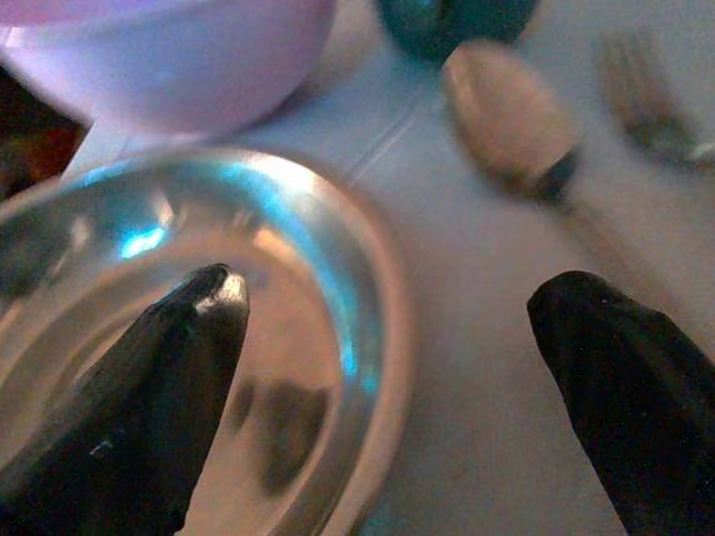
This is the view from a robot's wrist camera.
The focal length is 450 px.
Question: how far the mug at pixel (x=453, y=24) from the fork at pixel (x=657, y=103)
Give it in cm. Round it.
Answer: Estimated: 8 cm.

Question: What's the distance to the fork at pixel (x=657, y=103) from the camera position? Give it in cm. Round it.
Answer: Roughly 15 cm from the viewpoint.

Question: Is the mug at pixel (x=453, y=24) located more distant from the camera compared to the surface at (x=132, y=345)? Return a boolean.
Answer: true

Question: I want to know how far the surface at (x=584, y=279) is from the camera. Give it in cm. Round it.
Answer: That's 9 cm.

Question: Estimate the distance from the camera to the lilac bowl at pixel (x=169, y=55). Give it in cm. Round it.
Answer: I'd estimate 16 cm.

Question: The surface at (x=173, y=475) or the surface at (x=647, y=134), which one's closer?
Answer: The surface at (x=173, y=475), I think.

